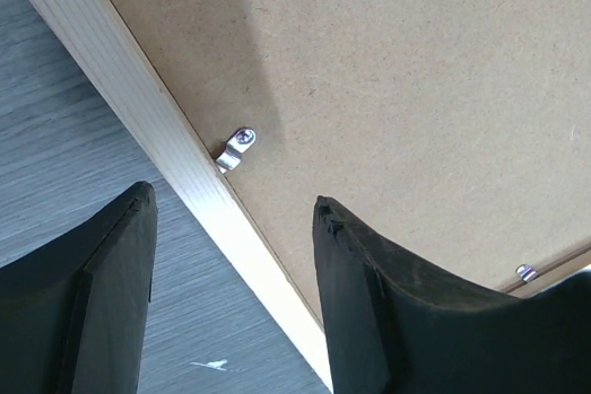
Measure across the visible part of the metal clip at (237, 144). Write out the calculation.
Actual size ≈ 1.8 cm
Edge pixels: (220, 169), (249, 129)
Apparent size = √((249 - 220)² + (169 - 129)²) = 49 px
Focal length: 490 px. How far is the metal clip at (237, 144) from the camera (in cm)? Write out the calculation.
Distance = focal length × actual size / apparent size = 490 × 1.8 / 49 = 18.0 cm
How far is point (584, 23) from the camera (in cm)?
18.6
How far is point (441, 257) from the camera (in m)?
0.250
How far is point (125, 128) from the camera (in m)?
0.163
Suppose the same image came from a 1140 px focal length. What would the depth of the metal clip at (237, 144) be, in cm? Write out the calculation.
Distance = focal length × actual size / apparent size = 1140 × 1.8 / 49 = 41.9 cm
